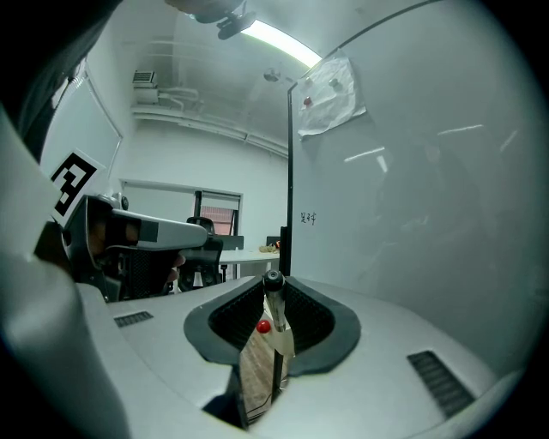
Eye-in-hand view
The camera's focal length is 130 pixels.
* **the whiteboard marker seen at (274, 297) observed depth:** 0.10 m
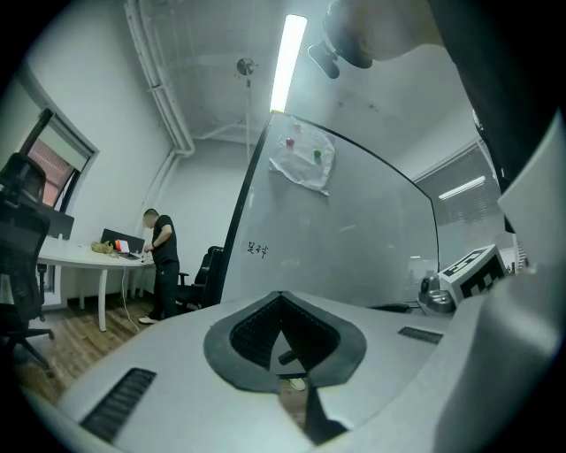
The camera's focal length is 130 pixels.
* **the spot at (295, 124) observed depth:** 0.45 m
